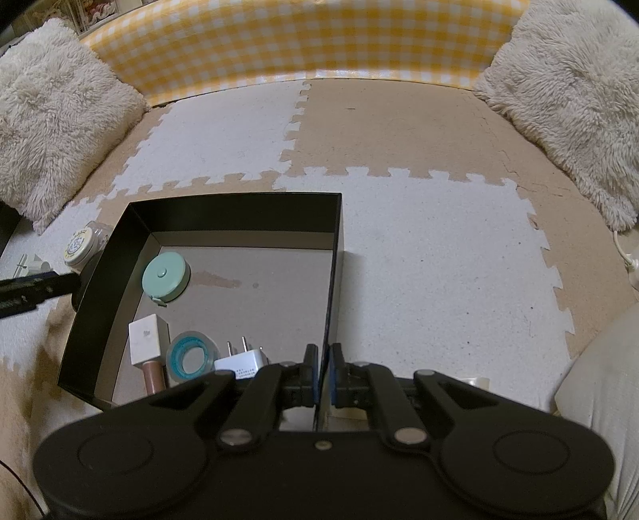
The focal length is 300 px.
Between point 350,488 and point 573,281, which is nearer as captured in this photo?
point 350,488

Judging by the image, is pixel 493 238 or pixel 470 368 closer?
pixel 470 368

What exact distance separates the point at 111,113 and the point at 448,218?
580 mm

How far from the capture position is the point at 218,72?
17.85 inches

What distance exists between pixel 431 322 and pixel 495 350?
2.33 inches

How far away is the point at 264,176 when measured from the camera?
323 millimetres

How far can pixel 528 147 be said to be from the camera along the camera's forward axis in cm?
34.0

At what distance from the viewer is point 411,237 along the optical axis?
10.40 inches

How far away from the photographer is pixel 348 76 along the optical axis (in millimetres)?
457

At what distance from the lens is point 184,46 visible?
0.375 metres

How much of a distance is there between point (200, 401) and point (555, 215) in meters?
0.383

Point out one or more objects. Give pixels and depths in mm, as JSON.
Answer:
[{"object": "black box", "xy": [239, 212], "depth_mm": 231}]

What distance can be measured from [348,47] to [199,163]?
1.070 ft

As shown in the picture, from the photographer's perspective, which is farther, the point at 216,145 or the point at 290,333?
the point at 216,145

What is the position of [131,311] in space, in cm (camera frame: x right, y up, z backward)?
(-18.4, -3.2, -23.4)

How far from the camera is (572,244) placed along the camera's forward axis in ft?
0.820

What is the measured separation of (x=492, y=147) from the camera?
0.338 meters

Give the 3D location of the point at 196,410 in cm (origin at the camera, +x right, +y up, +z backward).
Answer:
(-3.1, -3.2, -6.1)
